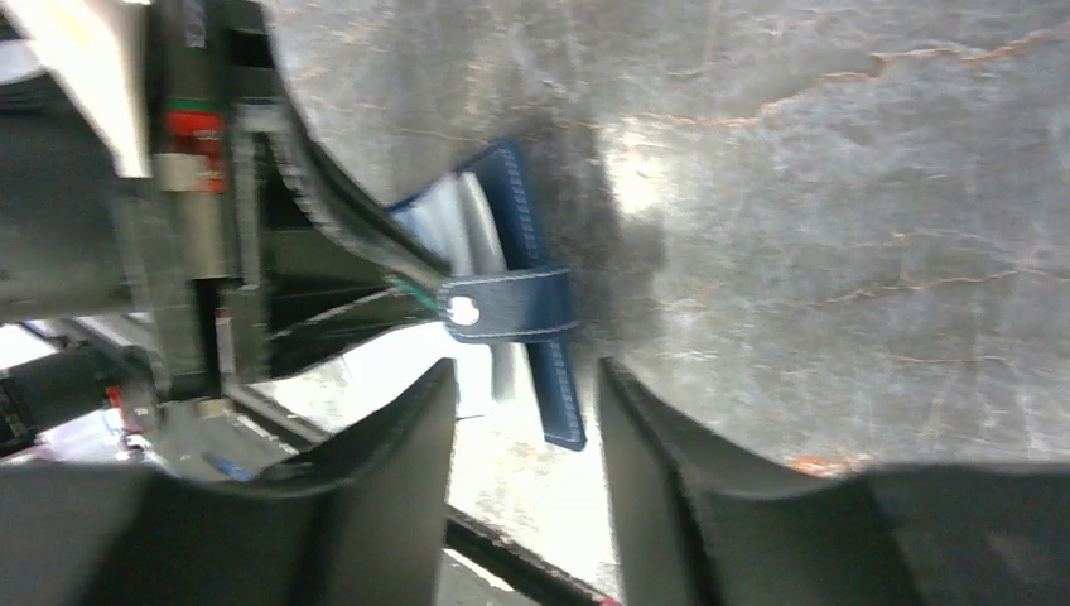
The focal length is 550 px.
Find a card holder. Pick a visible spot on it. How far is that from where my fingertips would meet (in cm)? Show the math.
Where the fingertips would meet: at (528, 368), depth: about 14.9 cm
Card holder: at (510, 306), depth: about 16.1 cm
Ahead = object depth - fingertip depth = 16.1 - 14.9 = 1.2 cm
Right of the fingertips: about -0.5 cm
Down from the fingertips: about -1.7 cm
Straight-line distance = sqrt(ahead^2 + right^2 + down^2) = sqrt(1.2^2 + (-0.5)^2 + (-1.7)^2) = 2.1 cm
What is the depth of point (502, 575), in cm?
29.3
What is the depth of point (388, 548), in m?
0.08
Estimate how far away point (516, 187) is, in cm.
17.6
